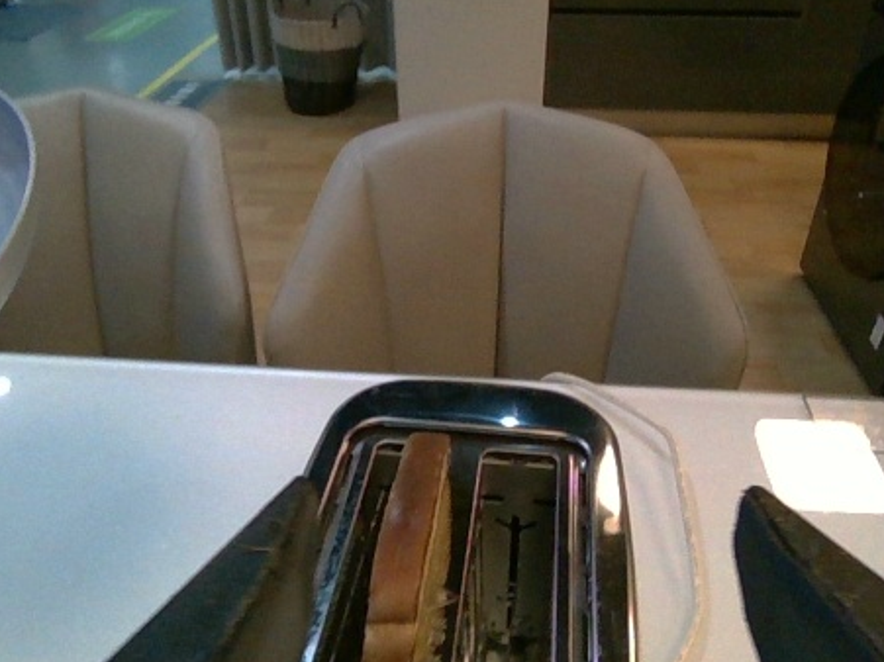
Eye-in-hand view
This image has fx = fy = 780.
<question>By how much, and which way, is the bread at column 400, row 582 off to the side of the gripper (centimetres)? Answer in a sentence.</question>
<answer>Laterally, the bread at column 400, row 582 lies away from the gripper tips by 3.1 cm to the left.</answer>
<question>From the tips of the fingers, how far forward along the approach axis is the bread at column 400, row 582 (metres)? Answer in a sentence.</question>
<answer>Projected onto the approach axis, the distance from the fingertips to the bread at column 400, row 582 comes to 0.127 m.</answer>
